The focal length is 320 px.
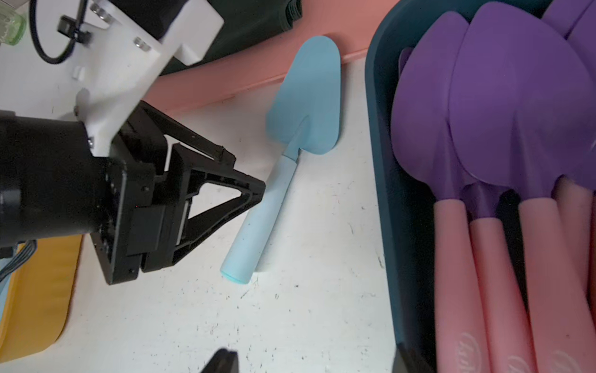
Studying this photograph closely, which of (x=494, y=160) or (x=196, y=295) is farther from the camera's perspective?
(x=196, y=295)

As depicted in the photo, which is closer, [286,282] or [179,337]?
[286,282]

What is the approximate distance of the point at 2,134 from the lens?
143 mm

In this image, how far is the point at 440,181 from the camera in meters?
0.19

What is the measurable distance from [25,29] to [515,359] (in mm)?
839

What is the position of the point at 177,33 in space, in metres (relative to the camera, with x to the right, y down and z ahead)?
(-0.059, -0.070, 0.158)

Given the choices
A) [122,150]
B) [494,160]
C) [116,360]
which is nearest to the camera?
[122,150]

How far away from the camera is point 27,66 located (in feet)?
1.88

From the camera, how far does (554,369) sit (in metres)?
0.14

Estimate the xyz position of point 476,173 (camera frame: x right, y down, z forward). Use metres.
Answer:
(0.110, -0.008, 0.190)

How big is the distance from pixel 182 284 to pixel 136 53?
219mm

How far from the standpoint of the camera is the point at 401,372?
0.09 metres

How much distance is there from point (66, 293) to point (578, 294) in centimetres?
45.8

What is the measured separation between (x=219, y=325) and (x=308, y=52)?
23.3 cm

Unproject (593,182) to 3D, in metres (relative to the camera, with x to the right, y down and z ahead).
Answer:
(0.152, -0.002, 0.157)

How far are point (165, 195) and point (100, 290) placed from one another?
0.27 m

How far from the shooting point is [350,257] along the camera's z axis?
0.794ft

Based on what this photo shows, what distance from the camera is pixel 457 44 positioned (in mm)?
198

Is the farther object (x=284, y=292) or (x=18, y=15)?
(x=18, y=15)

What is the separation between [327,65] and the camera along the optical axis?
263 mm

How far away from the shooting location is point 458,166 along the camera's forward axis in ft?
0.64

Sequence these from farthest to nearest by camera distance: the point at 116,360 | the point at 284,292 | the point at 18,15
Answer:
the point at 18,15 → the point at 116,360 → the point at 284,292
